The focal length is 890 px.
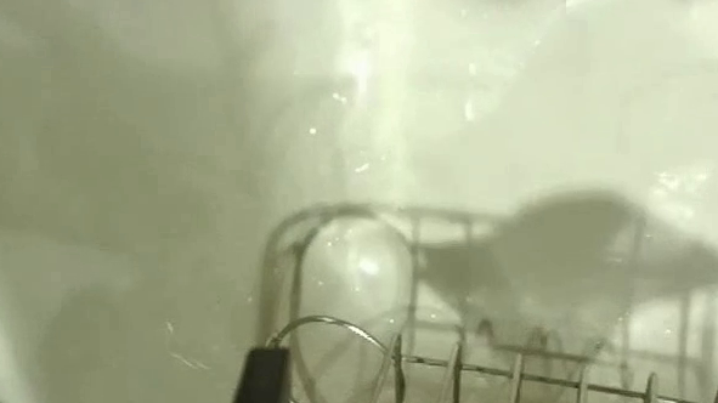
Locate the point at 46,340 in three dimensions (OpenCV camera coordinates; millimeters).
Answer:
(-97, 43, 273)

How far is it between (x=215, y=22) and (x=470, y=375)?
0.620 feet

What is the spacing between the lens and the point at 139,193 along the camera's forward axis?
31.3cm

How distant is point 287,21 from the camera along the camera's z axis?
358mm

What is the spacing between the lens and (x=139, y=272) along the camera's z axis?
0.318m

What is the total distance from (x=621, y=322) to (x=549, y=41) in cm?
13.2

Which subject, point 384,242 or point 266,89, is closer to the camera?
point 266,89

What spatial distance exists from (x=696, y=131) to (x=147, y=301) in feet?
0.710

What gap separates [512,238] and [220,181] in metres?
0.129

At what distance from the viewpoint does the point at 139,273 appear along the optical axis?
0.318m

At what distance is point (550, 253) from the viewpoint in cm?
38.8

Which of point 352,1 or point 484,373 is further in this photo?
point 484,373

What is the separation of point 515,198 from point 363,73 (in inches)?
3.26

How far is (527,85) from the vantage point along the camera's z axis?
1.164ft

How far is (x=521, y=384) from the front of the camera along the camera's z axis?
39.7 centimetres

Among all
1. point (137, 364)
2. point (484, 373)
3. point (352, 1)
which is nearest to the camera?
point (137, 364)

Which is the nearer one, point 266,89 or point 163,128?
point 163,128

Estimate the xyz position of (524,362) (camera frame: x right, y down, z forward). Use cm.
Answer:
(7.6, 7.4, 40.4)

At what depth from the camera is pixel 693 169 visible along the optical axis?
352 mm

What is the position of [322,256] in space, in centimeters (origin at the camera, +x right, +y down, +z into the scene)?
(-1.7, 2.6, 40.9)

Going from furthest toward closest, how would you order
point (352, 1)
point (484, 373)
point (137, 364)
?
point (484, 373) > point (352, 1) > point (137, 364)

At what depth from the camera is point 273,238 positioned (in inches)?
15.47

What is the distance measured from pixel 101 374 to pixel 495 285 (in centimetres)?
18.3
